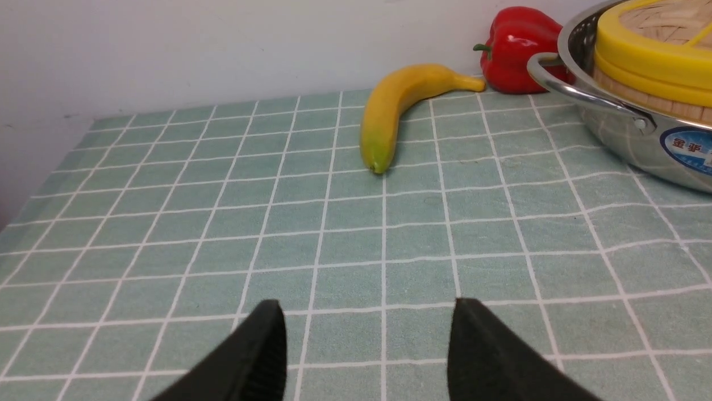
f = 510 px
From the viewpoint of this photo, the point at x=611, y=201 is 14 inches away.
Checking the point at x=389, y=195 against the point at x=379, y=337, the farther from the camera turns out to be the point at x=389, y=195.
Seen from the camera, the point at x=422, y=148 lies further off than the point at x=544, y=382 by about 14 inches.
The point at x=67, y=342 lies at a distance from the point at x=611, y=201 of about 15 inches.
The distance from the point at x=422, y=148 to the point at x=389, y=195 is 3 inches.
Measured point to point, the point at x=184, y=324 and the point at x=544, y=382 are 11 inches apart.
